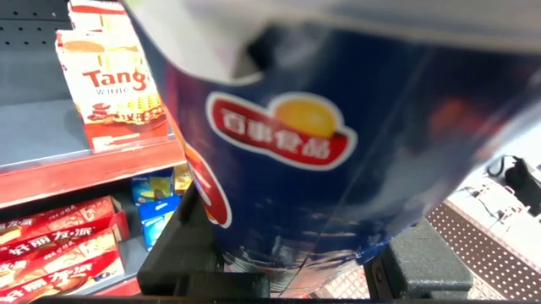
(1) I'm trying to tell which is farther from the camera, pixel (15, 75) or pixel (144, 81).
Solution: Pixel (15, 75).
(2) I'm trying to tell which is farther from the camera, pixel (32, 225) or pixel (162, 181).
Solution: Pixel (162, 181).
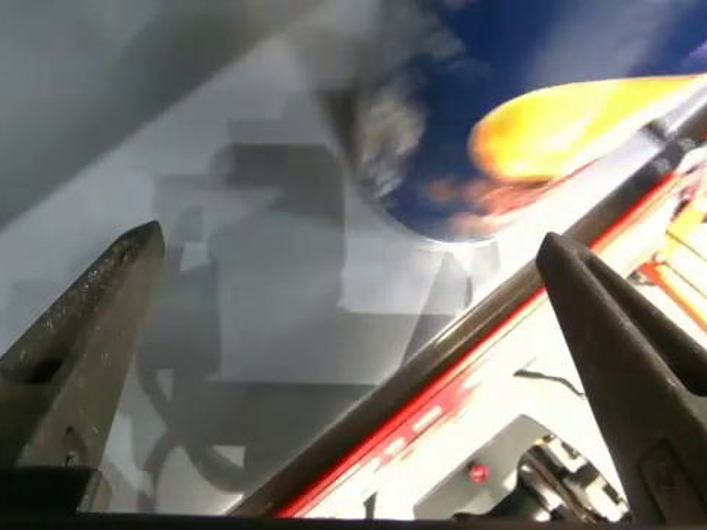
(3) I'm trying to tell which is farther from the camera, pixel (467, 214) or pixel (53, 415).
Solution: Pixel (467, 214).
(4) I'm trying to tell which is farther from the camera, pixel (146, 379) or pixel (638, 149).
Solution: Pixel (638, 149).
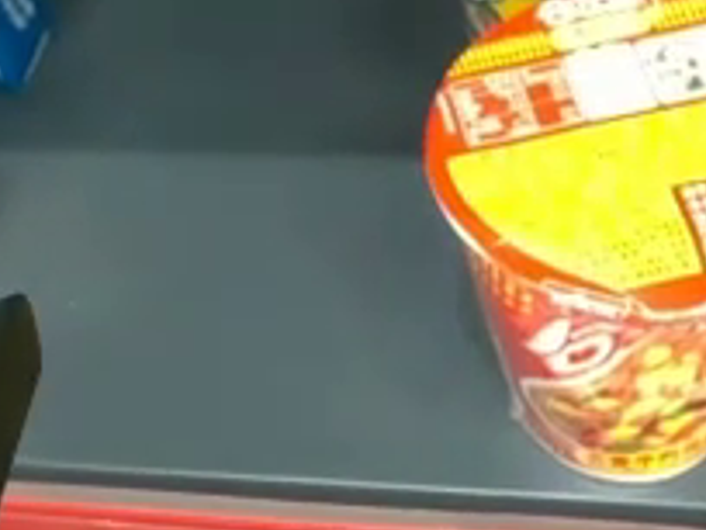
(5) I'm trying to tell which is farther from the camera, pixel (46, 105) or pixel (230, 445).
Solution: Pixel (46, 105).
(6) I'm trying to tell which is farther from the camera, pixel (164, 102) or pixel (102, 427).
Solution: Pixel (164, 102).
